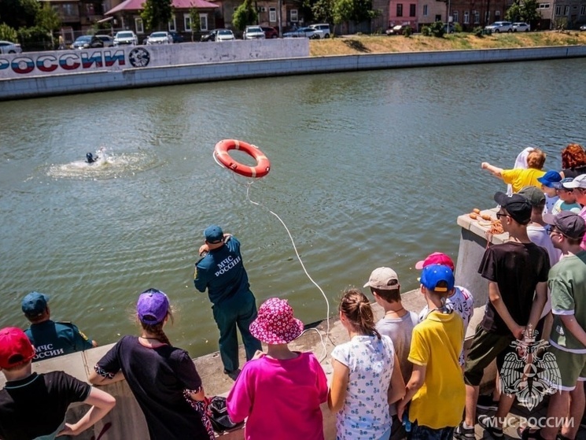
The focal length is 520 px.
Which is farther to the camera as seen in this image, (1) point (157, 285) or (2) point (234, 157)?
(2) point (234, 157)

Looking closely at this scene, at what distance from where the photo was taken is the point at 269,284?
884 cm

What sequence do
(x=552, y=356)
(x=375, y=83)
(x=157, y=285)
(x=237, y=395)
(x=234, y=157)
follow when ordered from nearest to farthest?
1. (x=237, y=395)
2. (x=552, y=356)
3. (x=157, y=285)
4. (x=234, y=157)
5. (x=375, y=83)

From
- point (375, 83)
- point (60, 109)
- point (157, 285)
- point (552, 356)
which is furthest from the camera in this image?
point (375, 83)

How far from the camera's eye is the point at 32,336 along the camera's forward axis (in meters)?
4.41

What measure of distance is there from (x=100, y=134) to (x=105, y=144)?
2052mm

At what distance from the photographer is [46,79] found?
31.7m

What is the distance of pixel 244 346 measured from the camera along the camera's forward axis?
6.28m

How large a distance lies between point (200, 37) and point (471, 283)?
50.2 meters

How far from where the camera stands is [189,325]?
7.77 metres

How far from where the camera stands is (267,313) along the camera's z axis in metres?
3.02

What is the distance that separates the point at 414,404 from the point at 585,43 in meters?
57.8

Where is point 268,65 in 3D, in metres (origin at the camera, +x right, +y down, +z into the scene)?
(-1.76, -11.14, 37.84)

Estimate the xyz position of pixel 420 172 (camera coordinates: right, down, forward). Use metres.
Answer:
(3.60, -1.33, 14.82)

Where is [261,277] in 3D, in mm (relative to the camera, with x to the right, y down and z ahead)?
(-543, 993, 9054)

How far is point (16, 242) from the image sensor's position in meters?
10.9

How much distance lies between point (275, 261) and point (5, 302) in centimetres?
457

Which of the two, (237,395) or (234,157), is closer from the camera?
(237,395)

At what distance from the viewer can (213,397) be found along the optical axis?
12.5ft

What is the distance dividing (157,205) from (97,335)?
534 centimetres

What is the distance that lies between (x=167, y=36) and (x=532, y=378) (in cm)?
4365

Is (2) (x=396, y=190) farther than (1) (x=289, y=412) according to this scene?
Yes

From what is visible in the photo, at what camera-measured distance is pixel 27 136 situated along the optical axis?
2163 centimetres
